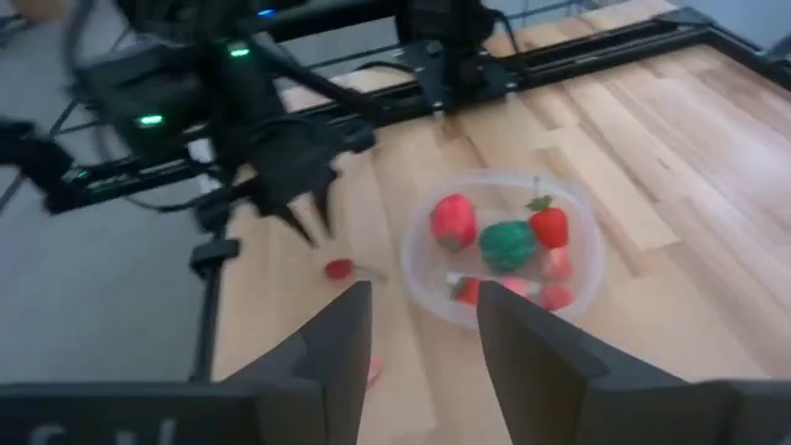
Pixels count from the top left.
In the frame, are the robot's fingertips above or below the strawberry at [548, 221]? below
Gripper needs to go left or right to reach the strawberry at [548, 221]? right
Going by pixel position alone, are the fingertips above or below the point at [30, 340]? above
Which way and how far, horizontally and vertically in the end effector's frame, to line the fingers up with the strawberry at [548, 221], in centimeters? right: 13.9cm, then down: 7.5cm
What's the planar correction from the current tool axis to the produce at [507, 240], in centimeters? right: 9.4cm, then down: 8.5cm
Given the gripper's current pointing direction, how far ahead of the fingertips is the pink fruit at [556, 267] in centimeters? ~24.1cm
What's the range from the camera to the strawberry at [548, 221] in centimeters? ~38.1cm
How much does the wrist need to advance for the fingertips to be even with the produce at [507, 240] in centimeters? ~24.0cm
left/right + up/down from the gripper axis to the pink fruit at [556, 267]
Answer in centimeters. right: 14.4cm, then down: 11.3cm
